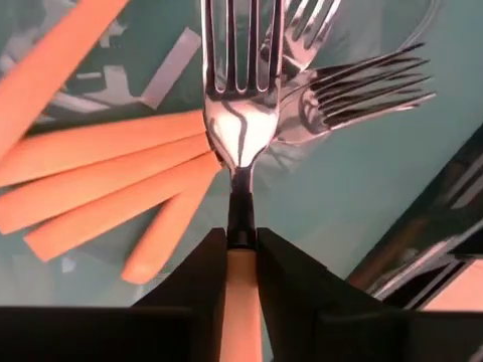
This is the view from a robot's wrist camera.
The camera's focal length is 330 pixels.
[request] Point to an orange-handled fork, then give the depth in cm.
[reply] (x=237, y=120), 10.2 cm
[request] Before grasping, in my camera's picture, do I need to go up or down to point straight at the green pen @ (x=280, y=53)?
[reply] can't see any green pen
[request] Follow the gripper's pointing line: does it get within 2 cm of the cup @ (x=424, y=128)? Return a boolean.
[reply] not in this picture
